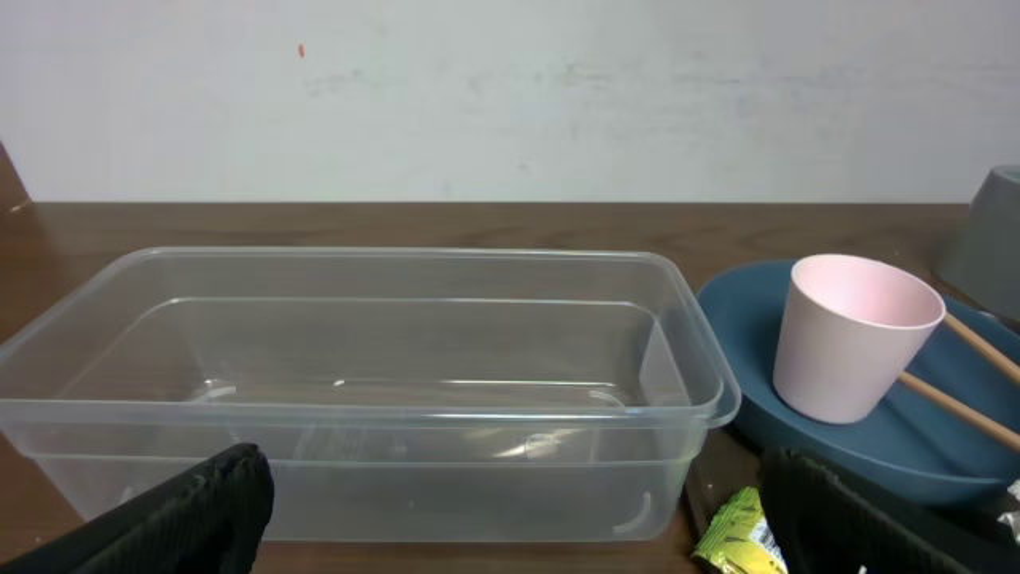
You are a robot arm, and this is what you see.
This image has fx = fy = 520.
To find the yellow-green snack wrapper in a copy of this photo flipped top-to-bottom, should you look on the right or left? right
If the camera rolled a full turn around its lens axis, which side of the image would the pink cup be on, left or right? right
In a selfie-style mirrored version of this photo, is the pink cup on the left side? yes
